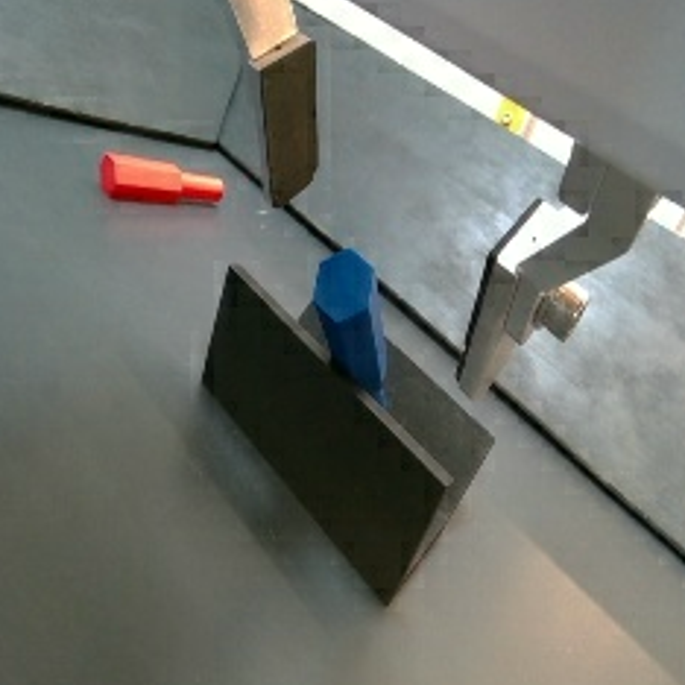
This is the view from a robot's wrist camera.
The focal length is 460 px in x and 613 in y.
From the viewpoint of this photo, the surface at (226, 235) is 371 mm away.
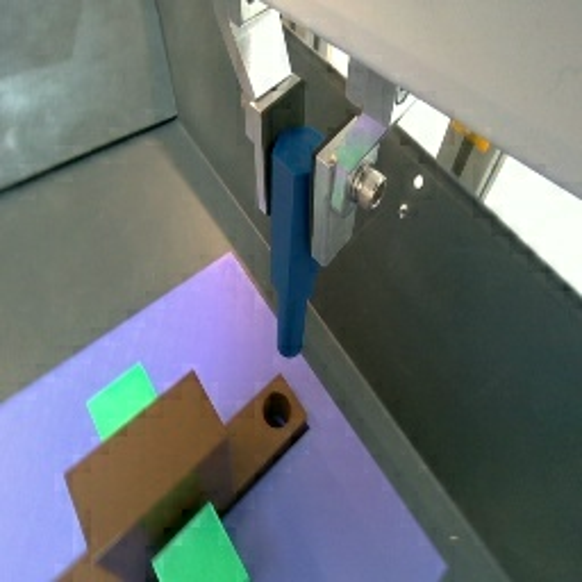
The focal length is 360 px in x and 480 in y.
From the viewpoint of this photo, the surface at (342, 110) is 278 mm away.
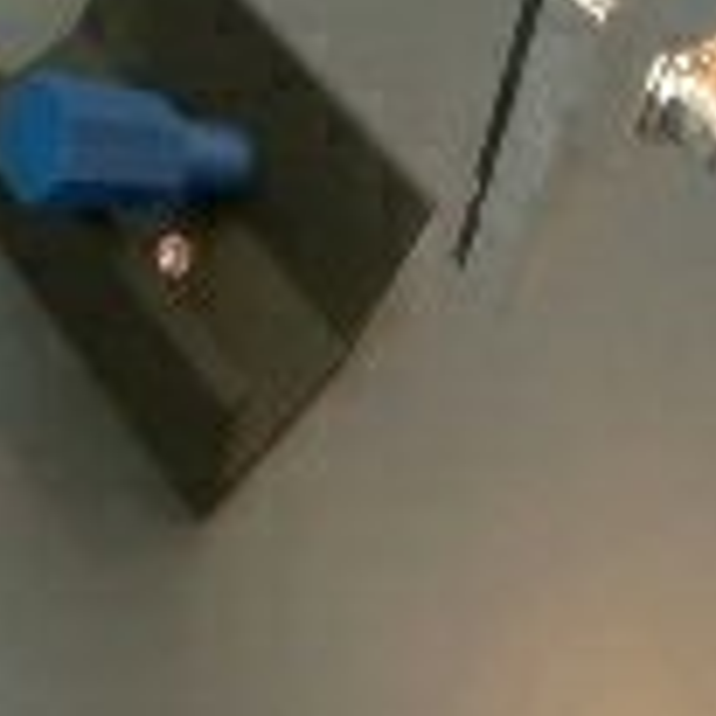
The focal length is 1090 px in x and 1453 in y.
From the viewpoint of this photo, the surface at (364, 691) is 287 mm away.
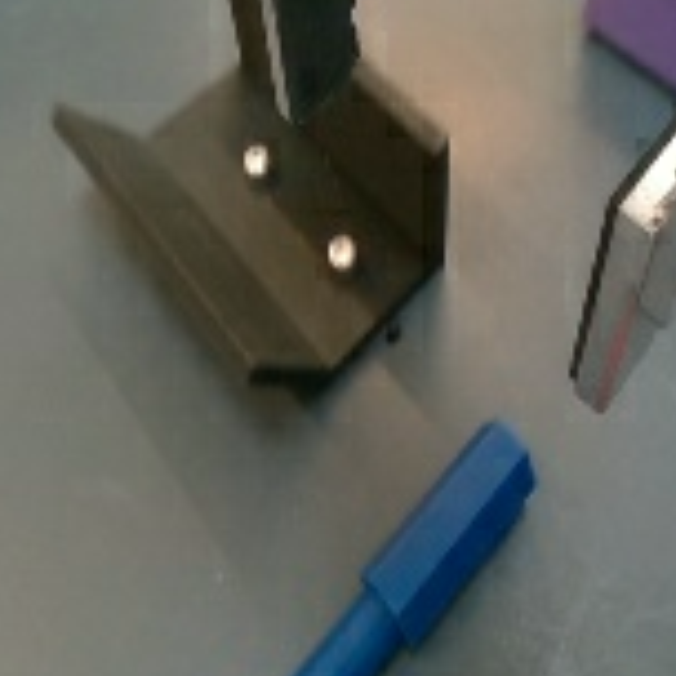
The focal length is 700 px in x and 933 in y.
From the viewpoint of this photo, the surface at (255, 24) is 285 mm away.
